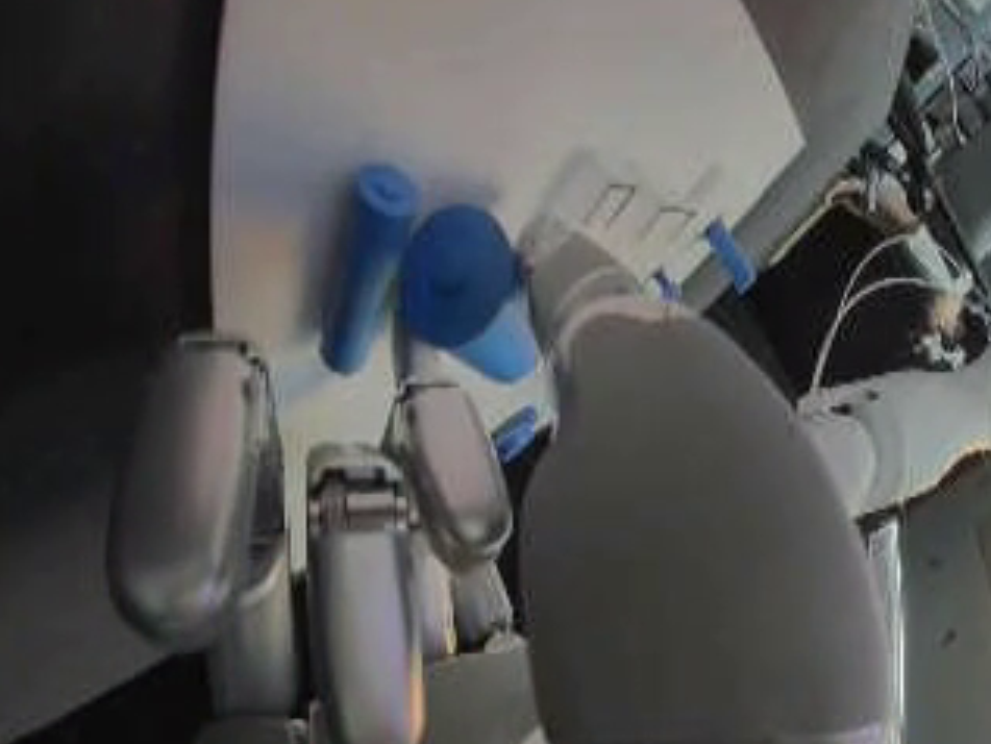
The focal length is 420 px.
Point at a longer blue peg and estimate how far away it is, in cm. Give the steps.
Pixel: (361, 264)
Edge pixels: (351, 372), (389, 166)
Size in pixels = √((389 − 351)² + (372 − 166)²) = 209 px
Real size ≈ 4.7 cm
Depth = focal length × real size / size in pixels = 420 × 4.7 / 209 = 9.4 cm
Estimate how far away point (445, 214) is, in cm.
11.4
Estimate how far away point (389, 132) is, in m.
0.082
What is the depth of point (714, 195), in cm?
23.8
